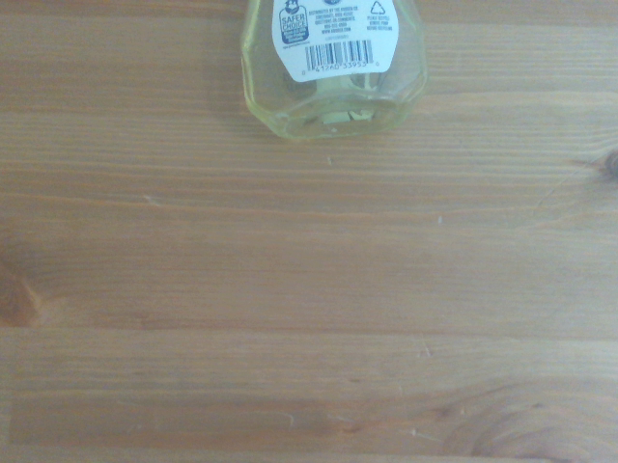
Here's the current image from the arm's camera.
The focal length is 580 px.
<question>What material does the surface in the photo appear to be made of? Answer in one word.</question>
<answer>Wood</answer>
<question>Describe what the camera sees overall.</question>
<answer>The camera looks at a light brown wooden surface with visible grain, knots and a few small scratches. At the top edge, part of a clear, yellowish plastic bottle with a white printed label is in view. The rest of the surface is empty.</answer>
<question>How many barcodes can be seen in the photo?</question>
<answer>Just one.</answer>
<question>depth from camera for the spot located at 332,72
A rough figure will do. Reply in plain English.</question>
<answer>Close to 22 centimeters.</answer>
